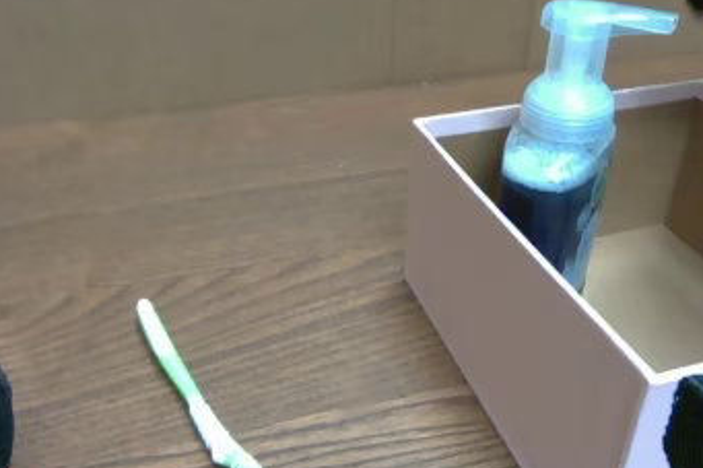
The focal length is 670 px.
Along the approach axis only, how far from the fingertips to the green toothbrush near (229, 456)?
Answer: 123mm
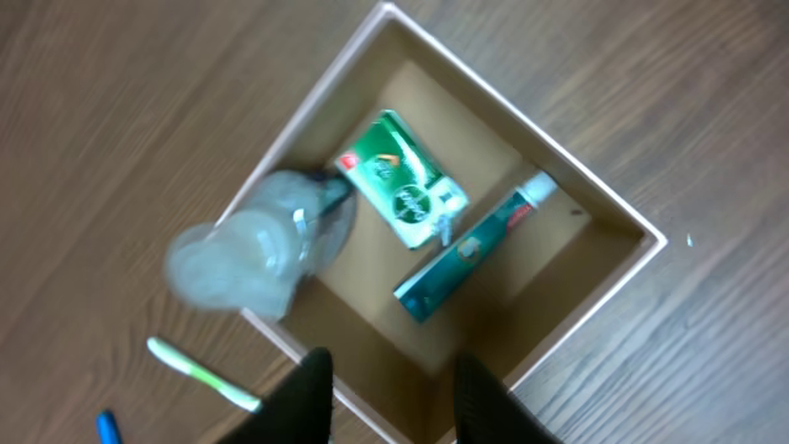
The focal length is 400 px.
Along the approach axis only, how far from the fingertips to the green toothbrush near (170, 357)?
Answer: 199mm
